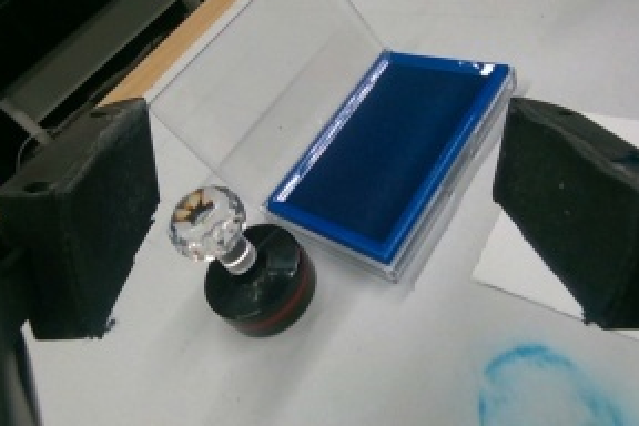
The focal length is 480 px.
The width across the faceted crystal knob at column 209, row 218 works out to 0.031 m.
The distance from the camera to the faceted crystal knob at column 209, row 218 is 0.202 m.
